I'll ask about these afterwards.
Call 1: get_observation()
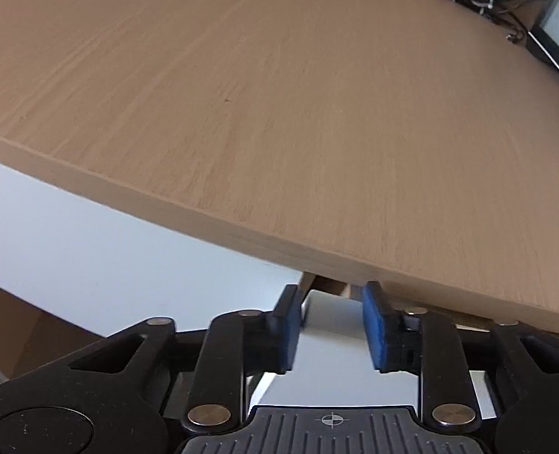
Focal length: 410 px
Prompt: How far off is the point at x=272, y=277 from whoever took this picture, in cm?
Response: 17.9

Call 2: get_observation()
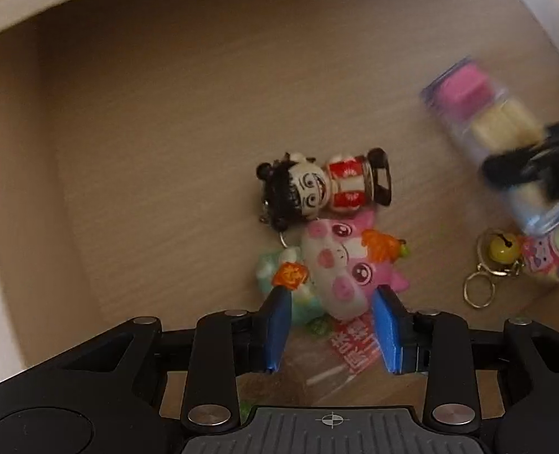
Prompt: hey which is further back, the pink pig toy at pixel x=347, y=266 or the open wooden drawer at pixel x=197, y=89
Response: open wooden drawer

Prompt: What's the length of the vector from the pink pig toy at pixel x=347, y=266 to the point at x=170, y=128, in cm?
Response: 12.6

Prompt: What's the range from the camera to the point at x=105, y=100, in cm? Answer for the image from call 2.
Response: 22.5

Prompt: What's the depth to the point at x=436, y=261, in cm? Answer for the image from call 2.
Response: 21.9

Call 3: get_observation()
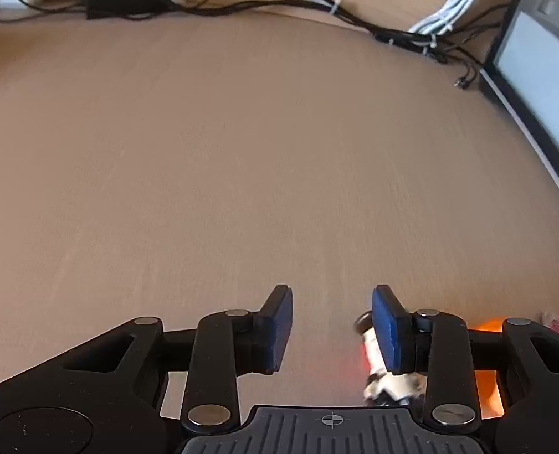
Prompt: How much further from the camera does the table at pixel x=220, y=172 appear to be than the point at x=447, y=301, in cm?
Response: 4.6

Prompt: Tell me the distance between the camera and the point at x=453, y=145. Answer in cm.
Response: 37.3

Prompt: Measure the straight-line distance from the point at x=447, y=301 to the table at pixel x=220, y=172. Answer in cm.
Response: 18.0

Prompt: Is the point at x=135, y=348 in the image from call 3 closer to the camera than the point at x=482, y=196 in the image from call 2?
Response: yes

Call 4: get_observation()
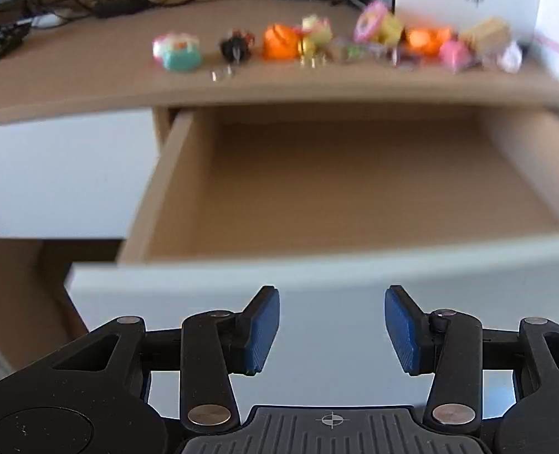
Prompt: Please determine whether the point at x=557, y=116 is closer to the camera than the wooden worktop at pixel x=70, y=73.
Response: yes

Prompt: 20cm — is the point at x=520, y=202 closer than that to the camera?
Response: no

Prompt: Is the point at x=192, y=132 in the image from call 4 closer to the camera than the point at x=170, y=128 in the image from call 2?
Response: no

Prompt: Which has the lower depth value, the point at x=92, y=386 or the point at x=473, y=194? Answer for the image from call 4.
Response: point at x=92, y=386

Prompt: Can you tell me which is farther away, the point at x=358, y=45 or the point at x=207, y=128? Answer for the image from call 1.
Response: point at x=358, y=45

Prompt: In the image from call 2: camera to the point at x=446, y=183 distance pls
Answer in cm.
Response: 23.0

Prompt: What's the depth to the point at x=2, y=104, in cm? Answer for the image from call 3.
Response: 30.2

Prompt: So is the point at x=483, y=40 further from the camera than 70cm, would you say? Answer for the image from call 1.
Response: no

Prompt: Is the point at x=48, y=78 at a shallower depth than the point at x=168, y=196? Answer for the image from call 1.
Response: no

